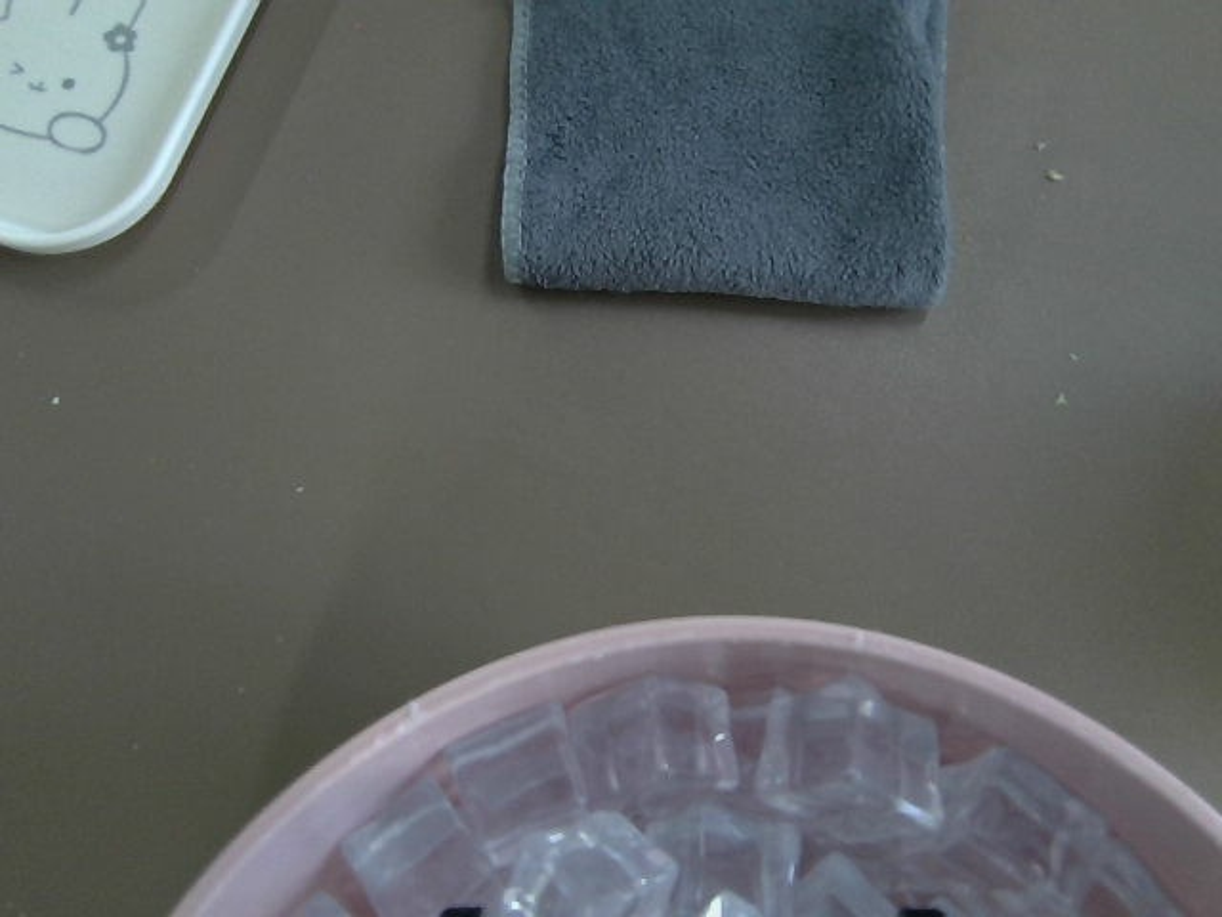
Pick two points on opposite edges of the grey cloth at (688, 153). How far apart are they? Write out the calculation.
Actual size ≈ 12.0 cm
Edge pixels: (508, 153), (942, 153)
Size in pixels = 942 - 508 = 434 px
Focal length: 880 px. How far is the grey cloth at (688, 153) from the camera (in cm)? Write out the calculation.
Distance = focal length × actual size / size in pixels = 880 × 12.0 / 434 = 24.3 cm
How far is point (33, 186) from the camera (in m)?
0.260
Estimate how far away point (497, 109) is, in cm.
26.7
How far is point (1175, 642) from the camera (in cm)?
23.0
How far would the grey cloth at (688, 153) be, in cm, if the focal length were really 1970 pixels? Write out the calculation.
Distance = focal length × actual size / size in pixels = 1970 × 12.0 / 434 = 54.5 cm
